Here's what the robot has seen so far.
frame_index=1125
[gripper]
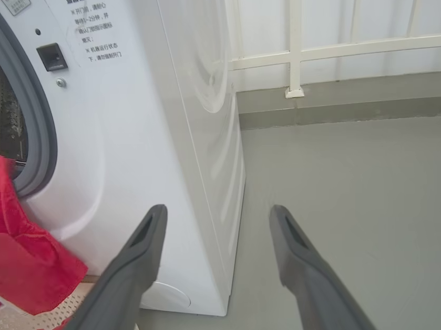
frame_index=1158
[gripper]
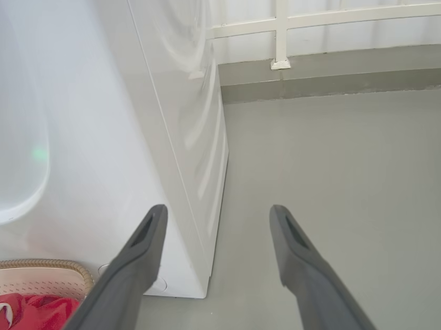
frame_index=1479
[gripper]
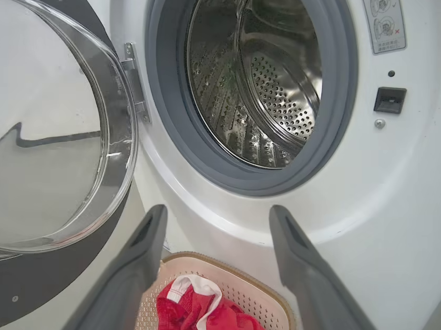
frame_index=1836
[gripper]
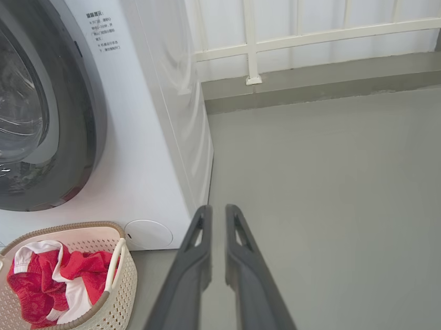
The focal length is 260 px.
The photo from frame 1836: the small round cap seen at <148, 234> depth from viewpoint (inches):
20.7
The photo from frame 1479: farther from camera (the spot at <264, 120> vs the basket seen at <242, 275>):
spot at <264, 120>
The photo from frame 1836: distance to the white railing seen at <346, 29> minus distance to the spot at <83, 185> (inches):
22.3
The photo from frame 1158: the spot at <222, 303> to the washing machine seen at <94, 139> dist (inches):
12.6
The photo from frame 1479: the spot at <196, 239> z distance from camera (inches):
20.1
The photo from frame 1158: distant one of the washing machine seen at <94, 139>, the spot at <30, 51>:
washing machine seen at <94, 139>
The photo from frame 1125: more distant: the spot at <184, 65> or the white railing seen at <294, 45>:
white railing seen at <294, 45>
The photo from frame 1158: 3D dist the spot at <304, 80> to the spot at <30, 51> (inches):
30.6
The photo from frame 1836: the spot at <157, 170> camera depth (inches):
16.5
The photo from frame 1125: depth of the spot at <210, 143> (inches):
13.9
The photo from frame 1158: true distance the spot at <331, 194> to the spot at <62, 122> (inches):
19.6
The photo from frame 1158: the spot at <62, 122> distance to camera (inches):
7.7
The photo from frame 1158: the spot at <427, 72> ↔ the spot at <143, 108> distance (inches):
35.9
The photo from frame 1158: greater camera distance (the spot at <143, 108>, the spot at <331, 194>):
spot at <331, 194>
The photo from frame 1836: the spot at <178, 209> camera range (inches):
18.6
